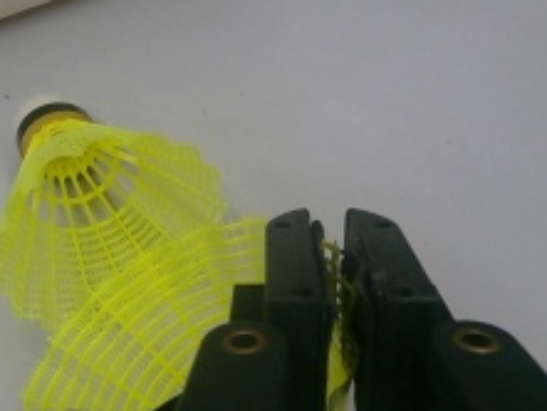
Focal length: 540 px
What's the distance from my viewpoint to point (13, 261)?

approximately 6.4 inches

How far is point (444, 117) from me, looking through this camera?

approximately 8.8 inches

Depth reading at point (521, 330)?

approximately 6.9 inches

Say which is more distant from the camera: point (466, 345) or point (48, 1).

point (48, 1)

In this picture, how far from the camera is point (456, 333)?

approximately 2.8 inches

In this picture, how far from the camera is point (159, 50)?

approximately 9.1 inches

